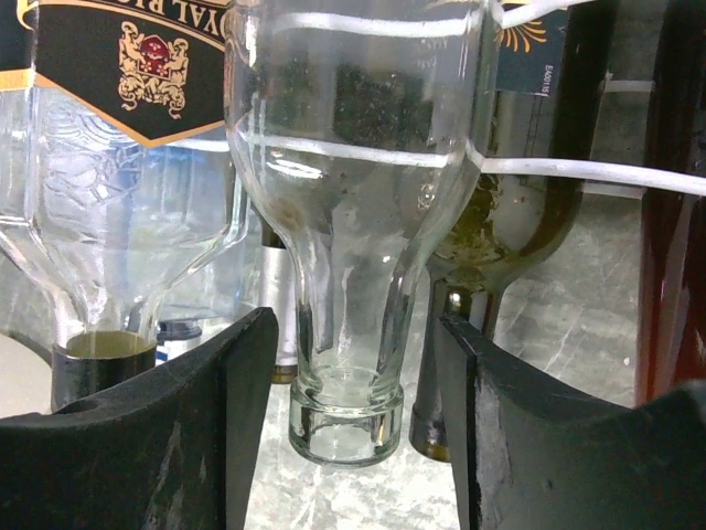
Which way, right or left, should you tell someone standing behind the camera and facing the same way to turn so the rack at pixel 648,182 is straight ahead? Right.
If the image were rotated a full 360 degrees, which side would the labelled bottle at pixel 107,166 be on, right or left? Left.
